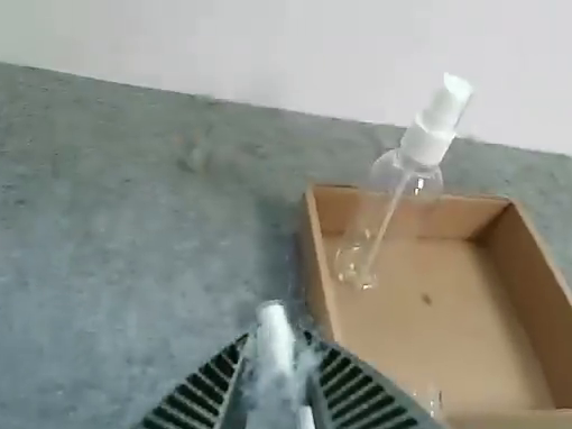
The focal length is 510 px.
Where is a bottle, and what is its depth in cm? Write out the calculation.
Position in the image: (405, 174)
Opposite edges: (374, 164), (435, 199)
Size in the image = sqrt((435 - 374)**2 + (199 - 164)**2) = 70 px
Real size ~ 4.0 cm
Distance = focal length * real size / size in the image = 510 * 4.0 / 70 = 29.1 cm
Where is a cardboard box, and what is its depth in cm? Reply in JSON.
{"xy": [470, 315], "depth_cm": 33.7}
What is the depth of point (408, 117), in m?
0.454
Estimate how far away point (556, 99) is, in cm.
43.9
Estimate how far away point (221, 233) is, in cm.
34.6
